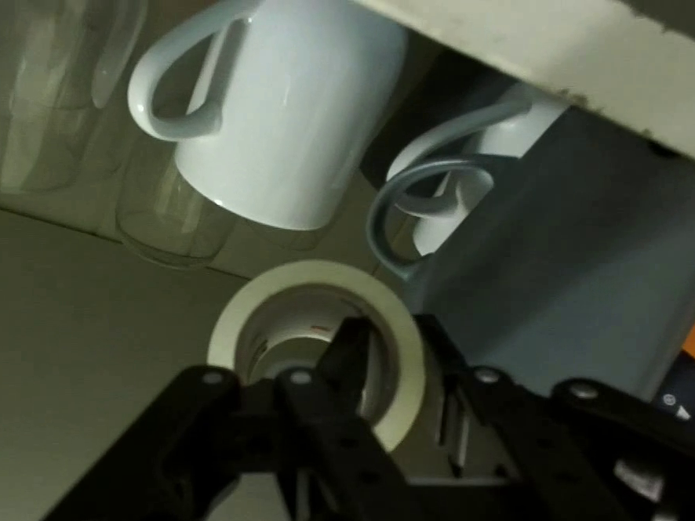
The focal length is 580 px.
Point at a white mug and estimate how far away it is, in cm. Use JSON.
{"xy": [292, 117], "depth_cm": 23.0}
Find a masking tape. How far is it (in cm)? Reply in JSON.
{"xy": [311, 275], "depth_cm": 16.8}
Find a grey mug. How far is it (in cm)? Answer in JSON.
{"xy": [562, 258], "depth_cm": 18.2}
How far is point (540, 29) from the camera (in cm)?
12.3
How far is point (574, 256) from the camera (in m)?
0.18
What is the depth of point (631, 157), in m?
0.17
